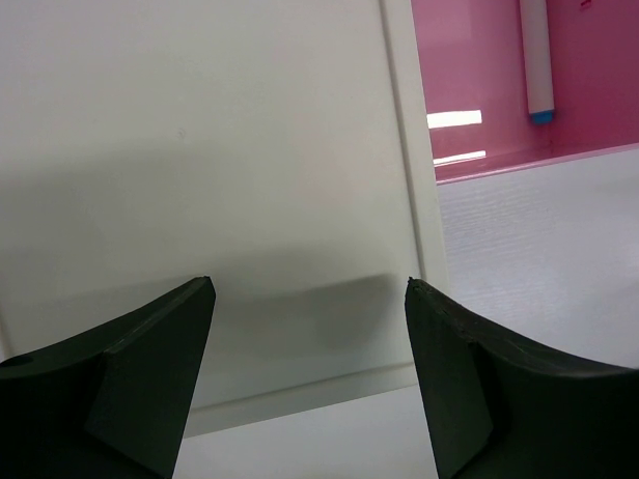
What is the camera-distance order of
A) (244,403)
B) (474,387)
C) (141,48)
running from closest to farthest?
(474,387) < (141,48) < (244,403)

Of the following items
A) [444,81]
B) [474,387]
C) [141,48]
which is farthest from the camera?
[444,81]

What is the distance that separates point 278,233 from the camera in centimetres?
15.3

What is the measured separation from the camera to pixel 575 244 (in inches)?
13.23

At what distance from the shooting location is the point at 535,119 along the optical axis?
0.235m

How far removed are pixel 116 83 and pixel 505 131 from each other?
20.4cm

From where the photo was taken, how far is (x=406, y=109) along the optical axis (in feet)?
0.491

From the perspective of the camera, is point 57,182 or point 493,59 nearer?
point 57,182

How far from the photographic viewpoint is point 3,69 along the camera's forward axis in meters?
0.135

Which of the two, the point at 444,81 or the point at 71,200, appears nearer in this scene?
the point at 71,200

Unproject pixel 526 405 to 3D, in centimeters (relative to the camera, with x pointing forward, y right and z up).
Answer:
(6.1, 3.1, -2.5)

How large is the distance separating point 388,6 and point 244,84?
59 mm

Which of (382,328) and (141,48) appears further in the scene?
(382,328)

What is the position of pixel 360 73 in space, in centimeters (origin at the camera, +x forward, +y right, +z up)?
(14.7, 1.5, 6.1)

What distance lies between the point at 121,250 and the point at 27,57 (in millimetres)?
71

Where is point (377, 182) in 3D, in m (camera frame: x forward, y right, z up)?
(0.154, 0.022, 0.021)

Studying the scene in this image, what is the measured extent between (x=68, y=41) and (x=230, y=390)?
0.138 meters

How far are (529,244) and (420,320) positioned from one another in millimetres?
251

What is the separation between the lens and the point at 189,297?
0.415ft

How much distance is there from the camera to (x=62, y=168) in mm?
142

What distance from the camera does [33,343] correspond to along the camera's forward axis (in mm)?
150

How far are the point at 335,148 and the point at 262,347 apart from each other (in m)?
0.082

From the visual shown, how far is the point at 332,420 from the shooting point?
0.341 m
